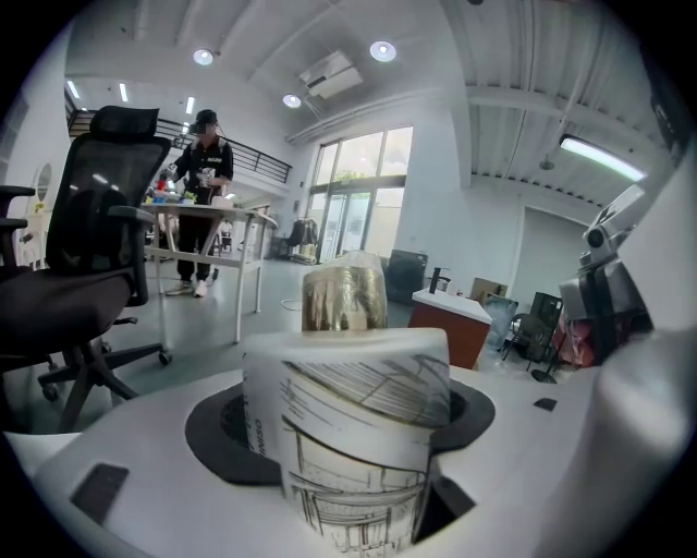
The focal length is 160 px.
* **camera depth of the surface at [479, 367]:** 57.3 in
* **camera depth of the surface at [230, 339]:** 33.8 in
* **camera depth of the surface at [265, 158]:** 182.5 in
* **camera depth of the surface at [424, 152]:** 112.1 in
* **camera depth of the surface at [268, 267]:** 139.1 in
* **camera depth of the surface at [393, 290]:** 103.6 in
